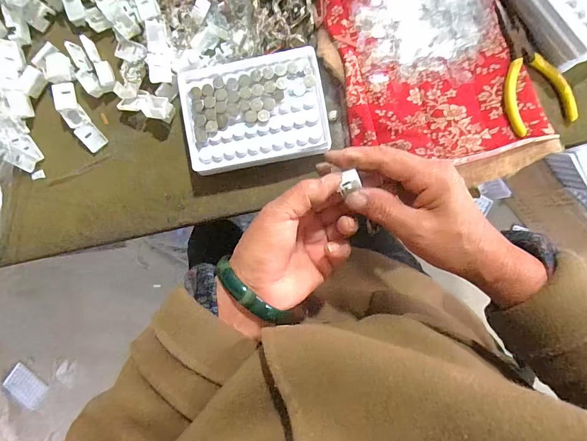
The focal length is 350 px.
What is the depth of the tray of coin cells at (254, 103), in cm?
33.0
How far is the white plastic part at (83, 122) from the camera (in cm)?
34.8
